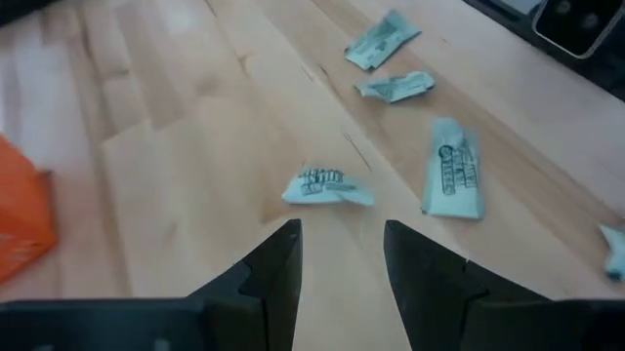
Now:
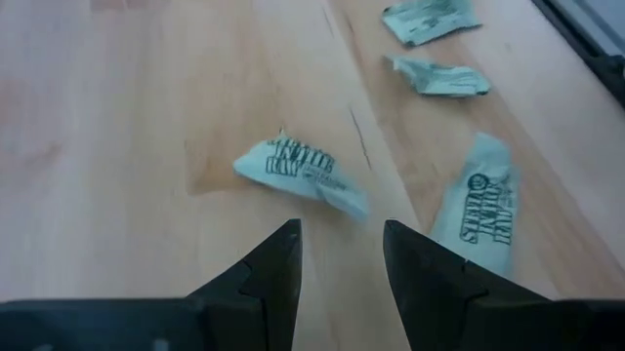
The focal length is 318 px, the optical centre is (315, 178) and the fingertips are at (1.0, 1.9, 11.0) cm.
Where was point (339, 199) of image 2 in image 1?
[354, 196]
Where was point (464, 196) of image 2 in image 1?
[439, 164]
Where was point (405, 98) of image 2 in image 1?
[379, 110]
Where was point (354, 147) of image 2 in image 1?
[354, 157]
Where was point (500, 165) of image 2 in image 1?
[456, 134]
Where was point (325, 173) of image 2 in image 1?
[339, 183]
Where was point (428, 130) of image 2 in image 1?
[402, 126]
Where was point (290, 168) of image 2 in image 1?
[317, 188]
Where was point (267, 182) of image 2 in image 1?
[306, 201]
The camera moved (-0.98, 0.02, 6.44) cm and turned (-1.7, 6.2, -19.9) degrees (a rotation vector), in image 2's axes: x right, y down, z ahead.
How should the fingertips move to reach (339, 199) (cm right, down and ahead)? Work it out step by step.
Same point in image 1: (354, 196)
Lens distortion: small
Without the rotation = (354, 196) rotated by (1.7, -6.2, 19.9) degrees = (313, 193)
Shift in x = 313 - 339 = -26 px
Pixels from centre = 313 - 315 = -2 px
Depth = (focal length * move right - pixels from centre * move ahead) / shift = (318 * (-0.98) - (-2) * 6.44) / (-26) = (-311.64 - (-12.88)) / (-26) = -298.76 / (-26) = 11.5 cm
Right of the camera = (x - centre x) * depth / focal length = (339 - 315) * 11.5 / 318 = 0.9 cm
Down from the camera = (y - centre y) * depth / focal length = (199 - 178) * 11.5 / 318 = 0.8 cm
Offset = (right, down, depth) - fingertips = (0.9, 0.8, 11.5) - (1.0, 1.9, 11.0) = (-0.1, -1.1, 0.5) cm
Would the fingertips close on that exact spot? maybe
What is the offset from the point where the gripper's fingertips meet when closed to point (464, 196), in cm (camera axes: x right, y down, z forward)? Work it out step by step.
Same point in image 1: (439, 164)
Lens distortion: small
Without the rotation = (439, 164) rotated by (1.7, -6.2, 19.9) degrees = (401, 191)
Shift in x = 401 - 464 = -63 px
Pixels from centre = 401 - 315 = 86 px
Depth = (focal length * move right - pixels from centre * move ahead) / shift = (318 * (-0.98) - 86 * 6.44) / (-63) = (-311.64 - 553.84) / (-63) = -865.48 / (-63) = 13.7 cm
Right of the camera = (x - centre x) * depth / focal length = (464 - 315) * 13.7 / 318 = 6.4 cm
Down from the camera = (y - centre y) * depth / focal length = (196 - 178) * 13.7 / 318 = 0.8 cm
Offset = (right, down, depth) - fingertips = (6.4, 0.8, 13.7) - (1.0, 1.9, 11.0) = (5.4, -1.1, 2.7) cm
Would the fingertips close on that exact spot? no
